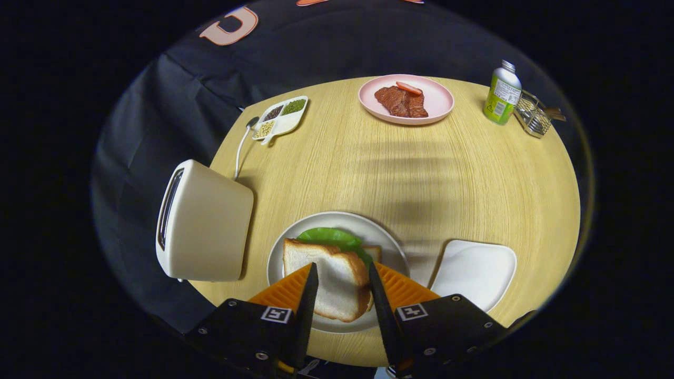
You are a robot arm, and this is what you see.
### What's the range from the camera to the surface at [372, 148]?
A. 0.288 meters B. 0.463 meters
A.

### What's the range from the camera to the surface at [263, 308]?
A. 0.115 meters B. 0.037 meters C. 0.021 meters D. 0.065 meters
D.

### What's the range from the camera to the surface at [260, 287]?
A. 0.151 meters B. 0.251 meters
B.

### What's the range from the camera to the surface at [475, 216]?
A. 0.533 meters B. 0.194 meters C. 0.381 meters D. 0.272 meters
B.

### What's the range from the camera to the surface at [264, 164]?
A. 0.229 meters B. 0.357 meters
B.

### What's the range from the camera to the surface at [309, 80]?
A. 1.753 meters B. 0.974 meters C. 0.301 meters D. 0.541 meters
D.

